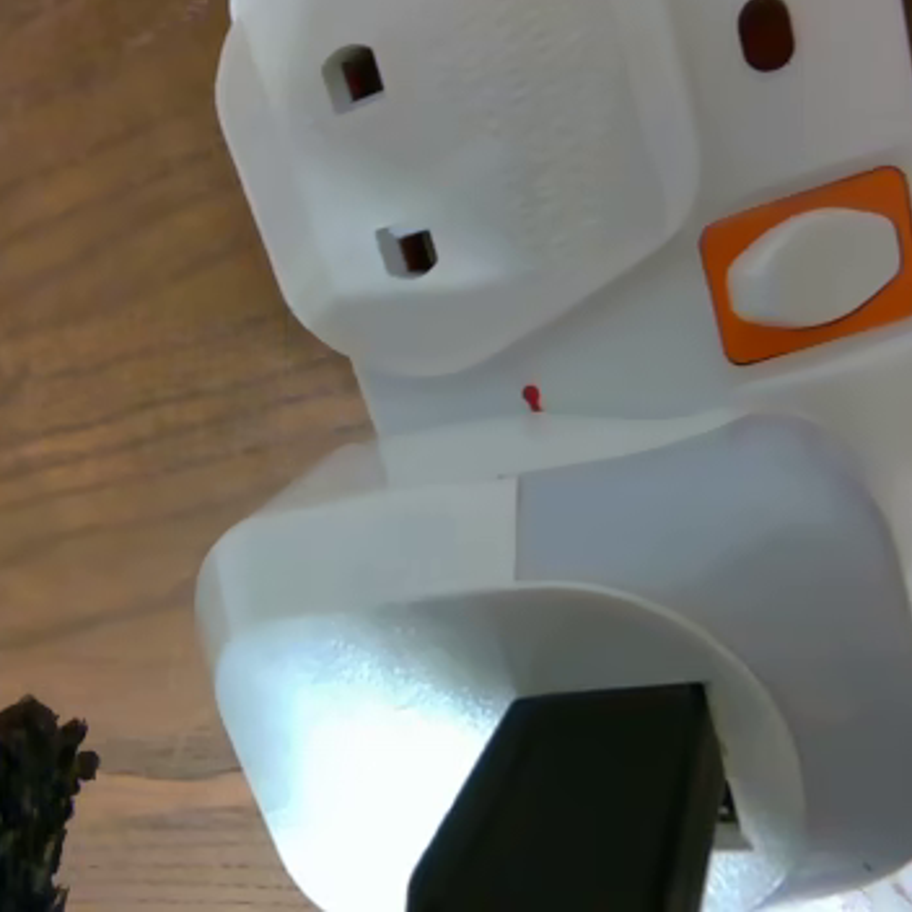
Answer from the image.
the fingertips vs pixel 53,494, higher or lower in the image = lower
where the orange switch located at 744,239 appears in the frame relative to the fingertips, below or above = above
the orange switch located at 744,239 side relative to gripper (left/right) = right
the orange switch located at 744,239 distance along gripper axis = 1.3 cm
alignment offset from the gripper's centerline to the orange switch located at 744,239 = 2.9 cm to the right and 5.5 cm up
